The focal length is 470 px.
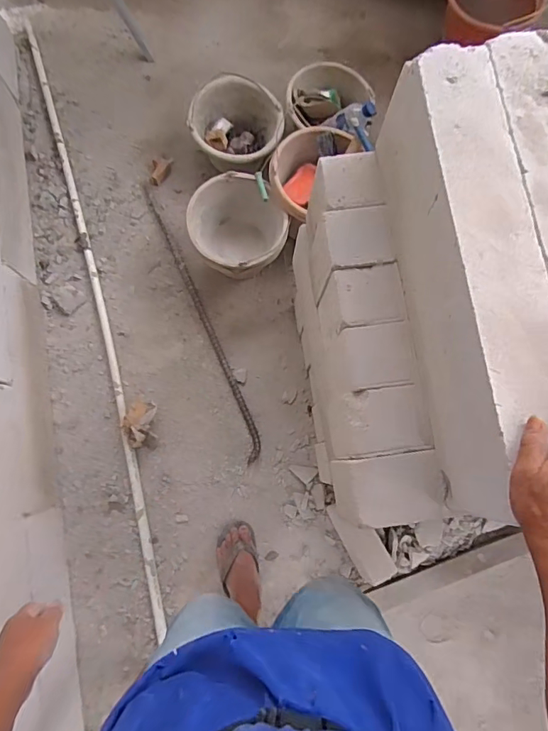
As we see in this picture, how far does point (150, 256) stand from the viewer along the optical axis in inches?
54.11

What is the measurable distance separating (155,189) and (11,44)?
61.9cm

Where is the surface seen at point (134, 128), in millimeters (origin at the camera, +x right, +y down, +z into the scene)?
(-422, -718, 1428)

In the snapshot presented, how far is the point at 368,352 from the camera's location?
0.739 meters

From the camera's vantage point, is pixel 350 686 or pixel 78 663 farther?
pixel 78 663

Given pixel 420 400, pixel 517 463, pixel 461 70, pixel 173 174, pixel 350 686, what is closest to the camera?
pixel 350 686

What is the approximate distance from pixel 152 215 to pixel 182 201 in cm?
9.6

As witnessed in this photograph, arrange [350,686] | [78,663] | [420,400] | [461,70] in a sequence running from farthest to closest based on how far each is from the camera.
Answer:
[78,663] > [420,400] > [461,70] > [350,686]

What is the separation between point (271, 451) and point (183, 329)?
42.1cm

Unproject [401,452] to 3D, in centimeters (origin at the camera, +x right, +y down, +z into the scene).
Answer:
(19.0, 12.9, 70.3)

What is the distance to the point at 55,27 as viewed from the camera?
4.824ft

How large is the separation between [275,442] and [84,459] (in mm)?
517

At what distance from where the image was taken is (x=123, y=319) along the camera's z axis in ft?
4.369

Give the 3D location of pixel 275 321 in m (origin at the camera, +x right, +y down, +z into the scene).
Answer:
(0.005, -0.124, 1.340)

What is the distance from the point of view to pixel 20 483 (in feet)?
3.398

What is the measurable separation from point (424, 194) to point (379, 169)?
18.1cm

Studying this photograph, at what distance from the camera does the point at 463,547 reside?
1245 millimetres

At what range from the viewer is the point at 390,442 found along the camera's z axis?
705 mm

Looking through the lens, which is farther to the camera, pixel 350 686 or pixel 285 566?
pixel 285 566

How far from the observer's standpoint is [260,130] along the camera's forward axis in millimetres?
1382

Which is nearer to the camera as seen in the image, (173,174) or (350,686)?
(350,686)

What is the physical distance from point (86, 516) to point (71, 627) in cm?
26.3

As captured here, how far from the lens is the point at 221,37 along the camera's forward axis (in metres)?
1.499
